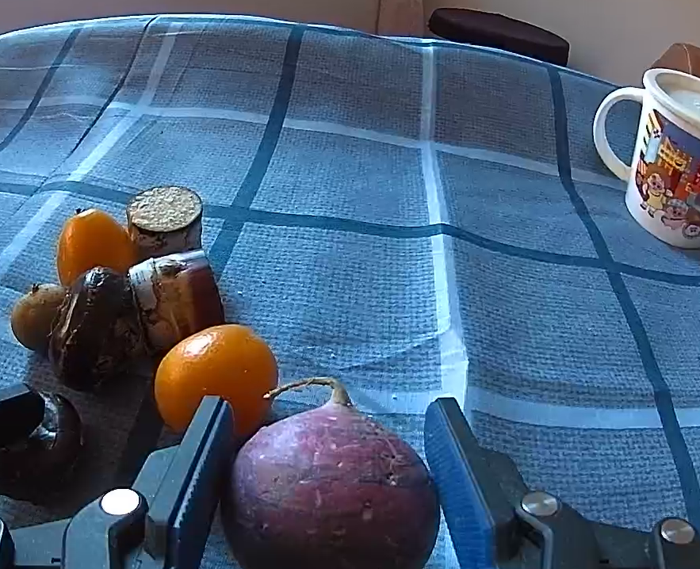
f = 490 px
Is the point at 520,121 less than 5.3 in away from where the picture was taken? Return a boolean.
false

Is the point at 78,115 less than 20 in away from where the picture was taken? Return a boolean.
true

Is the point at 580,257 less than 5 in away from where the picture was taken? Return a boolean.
false

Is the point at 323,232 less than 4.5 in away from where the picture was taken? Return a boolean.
false

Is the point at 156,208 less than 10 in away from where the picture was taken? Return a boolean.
true

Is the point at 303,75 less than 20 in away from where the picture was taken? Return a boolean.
true

